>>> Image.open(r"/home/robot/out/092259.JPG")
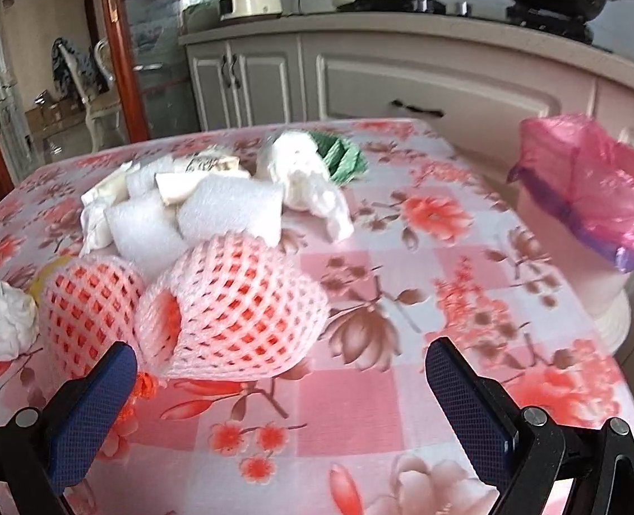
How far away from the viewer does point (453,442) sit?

160 mm

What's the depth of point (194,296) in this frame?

142 mm

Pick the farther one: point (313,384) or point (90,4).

point (90,4)

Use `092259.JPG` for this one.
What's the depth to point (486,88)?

550 mm

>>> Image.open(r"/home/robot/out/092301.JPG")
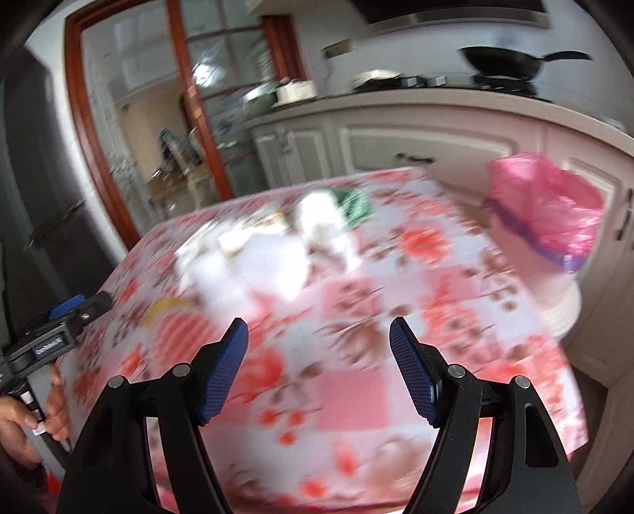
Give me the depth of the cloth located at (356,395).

172 mm

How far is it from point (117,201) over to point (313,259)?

1486 mm

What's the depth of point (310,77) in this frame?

1420 mm

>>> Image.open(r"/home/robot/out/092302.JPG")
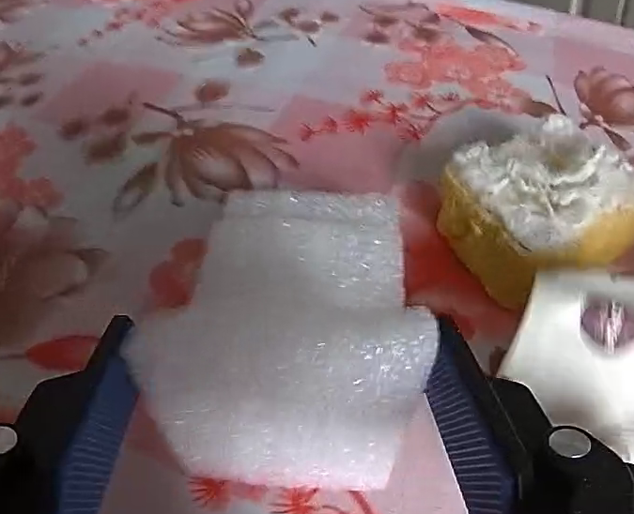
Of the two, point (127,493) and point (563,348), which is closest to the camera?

point (563,348)

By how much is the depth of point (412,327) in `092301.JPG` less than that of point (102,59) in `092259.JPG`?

2434 mm

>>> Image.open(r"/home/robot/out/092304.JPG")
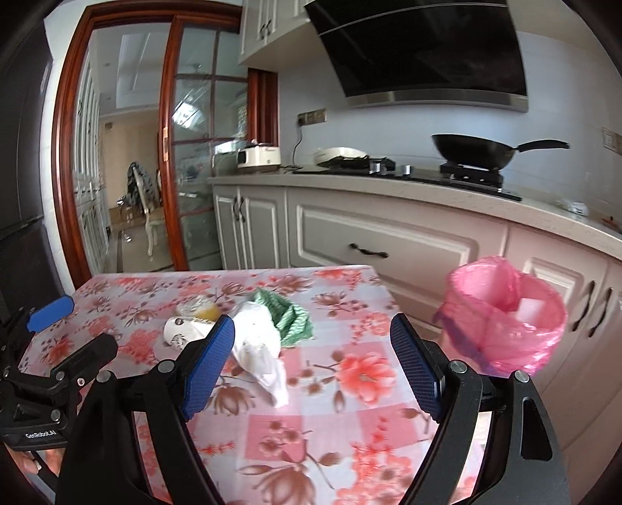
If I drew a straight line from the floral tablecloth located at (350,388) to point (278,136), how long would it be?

1797 mm

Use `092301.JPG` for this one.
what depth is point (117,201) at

1082 mm

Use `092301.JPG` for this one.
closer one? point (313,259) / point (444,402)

point (444,402)

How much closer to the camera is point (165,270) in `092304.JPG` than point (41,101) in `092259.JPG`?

1591 mm

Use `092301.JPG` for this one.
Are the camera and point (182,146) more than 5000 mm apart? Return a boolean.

false

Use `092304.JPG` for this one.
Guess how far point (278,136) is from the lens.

1658 mm

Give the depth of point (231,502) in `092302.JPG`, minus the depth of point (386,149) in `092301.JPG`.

-571 mm

